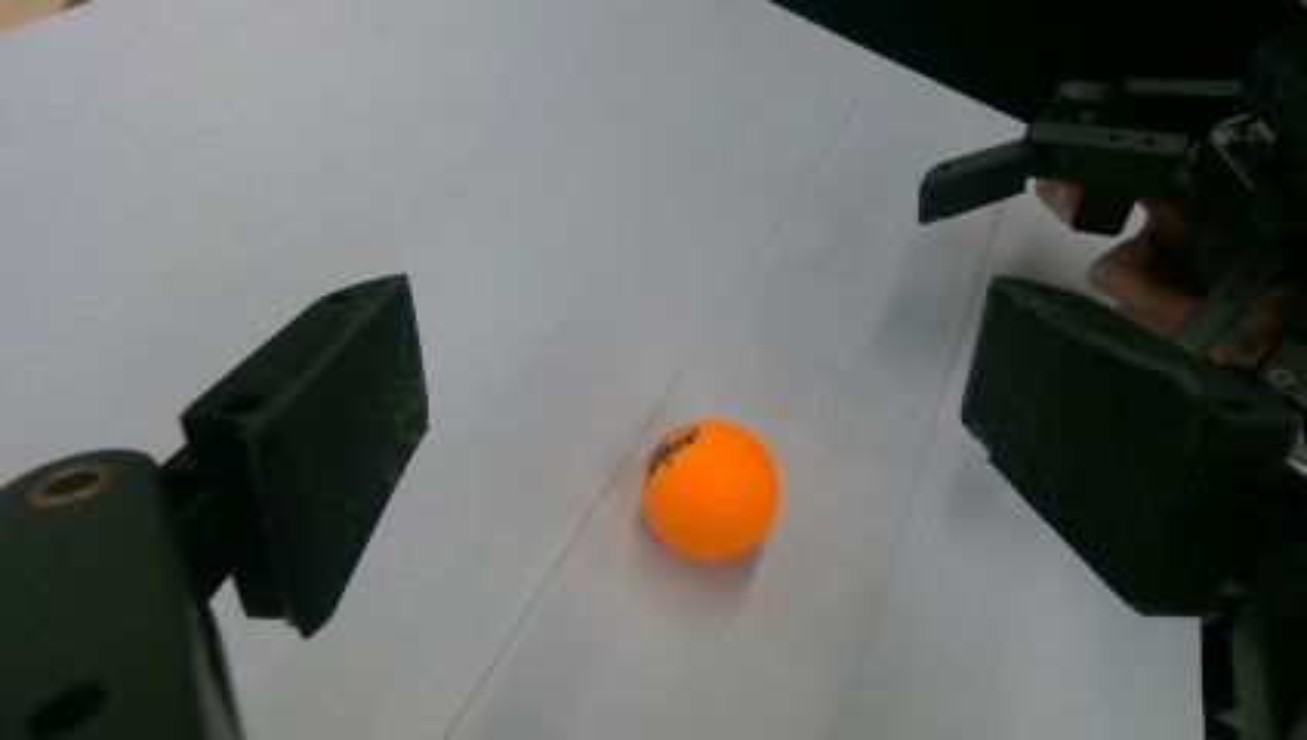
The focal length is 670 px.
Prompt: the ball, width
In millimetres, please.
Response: Roughly 38 millimetres

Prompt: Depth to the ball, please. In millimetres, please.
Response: Roughly 179 millimetres

